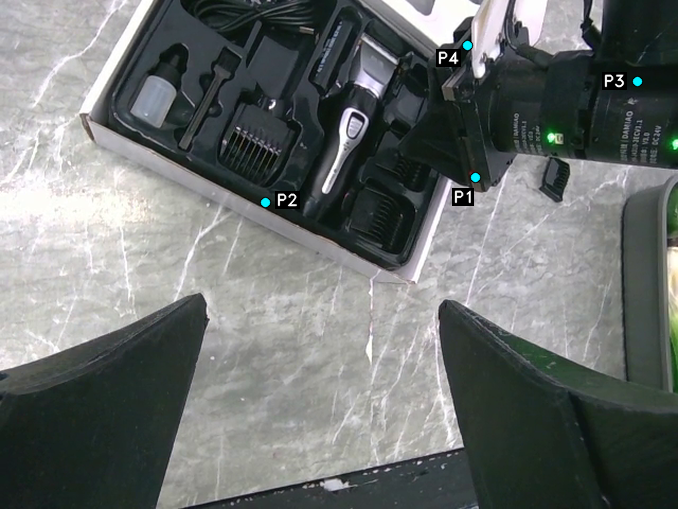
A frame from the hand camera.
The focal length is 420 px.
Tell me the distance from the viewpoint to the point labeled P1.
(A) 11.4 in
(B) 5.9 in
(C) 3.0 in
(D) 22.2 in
(A)

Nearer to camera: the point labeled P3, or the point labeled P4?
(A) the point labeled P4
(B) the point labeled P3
(B)

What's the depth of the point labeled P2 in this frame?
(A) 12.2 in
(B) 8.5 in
(A)

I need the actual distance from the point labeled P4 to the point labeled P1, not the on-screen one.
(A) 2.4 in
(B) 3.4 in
(B)

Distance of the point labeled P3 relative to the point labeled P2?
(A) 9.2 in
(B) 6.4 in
(A)

